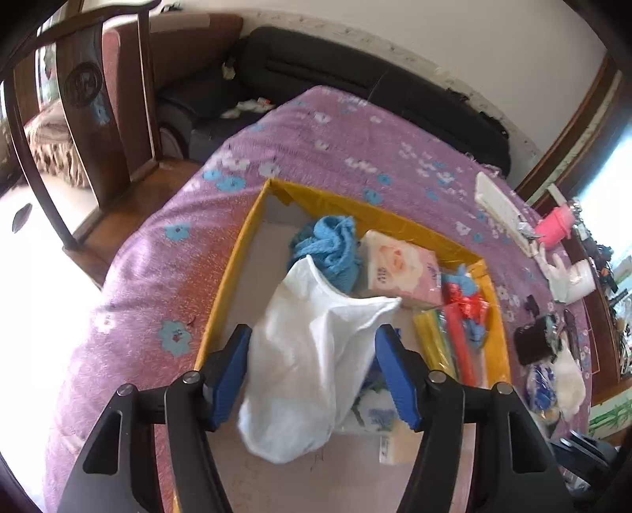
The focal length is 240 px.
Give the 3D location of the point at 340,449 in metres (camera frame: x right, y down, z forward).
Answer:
(0.016, 0.117, 0.120)

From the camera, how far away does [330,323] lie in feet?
0.38

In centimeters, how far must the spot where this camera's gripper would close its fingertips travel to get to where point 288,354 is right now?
2.6

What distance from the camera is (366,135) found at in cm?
37.0

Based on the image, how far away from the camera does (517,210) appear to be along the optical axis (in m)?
0.46

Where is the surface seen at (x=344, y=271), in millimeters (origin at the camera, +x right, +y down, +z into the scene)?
(19, 4, 153)

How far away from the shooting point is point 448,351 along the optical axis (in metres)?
0.16

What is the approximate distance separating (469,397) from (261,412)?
0.09 m

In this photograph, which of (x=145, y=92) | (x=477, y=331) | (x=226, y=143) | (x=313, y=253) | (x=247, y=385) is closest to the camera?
(x=247, y=385)

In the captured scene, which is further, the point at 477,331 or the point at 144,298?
the point at 477,331

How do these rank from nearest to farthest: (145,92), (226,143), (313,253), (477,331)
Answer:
(313,253) < (477,331) < (226,143) < (145,92)

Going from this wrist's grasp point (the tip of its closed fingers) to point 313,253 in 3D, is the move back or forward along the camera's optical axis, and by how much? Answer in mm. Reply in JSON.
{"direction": "forward", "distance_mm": 24}

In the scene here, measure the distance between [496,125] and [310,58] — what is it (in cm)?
124.7

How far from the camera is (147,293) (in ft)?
0.43

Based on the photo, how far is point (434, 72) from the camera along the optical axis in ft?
3.34

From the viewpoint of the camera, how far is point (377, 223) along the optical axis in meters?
0.20

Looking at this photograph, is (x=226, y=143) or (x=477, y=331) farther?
(x=226, y=143)

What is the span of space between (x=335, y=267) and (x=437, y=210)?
0.24 m

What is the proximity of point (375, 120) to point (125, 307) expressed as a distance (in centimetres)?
52.1

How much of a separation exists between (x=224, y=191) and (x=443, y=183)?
36.8cm

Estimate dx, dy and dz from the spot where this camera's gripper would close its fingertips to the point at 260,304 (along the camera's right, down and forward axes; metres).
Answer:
(-0.036, -0.009, 0.026)

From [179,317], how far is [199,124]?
41.81 inches

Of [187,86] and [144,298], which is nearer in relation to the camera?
[144,298]

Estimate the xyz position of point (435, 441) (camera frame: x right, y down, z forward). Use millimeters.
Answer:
(30, 44, 44)

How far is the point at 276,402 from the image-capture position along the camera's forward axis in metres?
0.10

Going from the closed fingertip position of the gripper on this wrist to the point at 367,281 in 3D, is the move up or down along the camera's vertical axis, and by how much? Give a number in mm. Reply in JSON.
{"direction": "up", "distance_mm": 23}

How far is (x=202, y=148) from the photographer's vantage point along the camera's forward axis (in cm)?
88.0
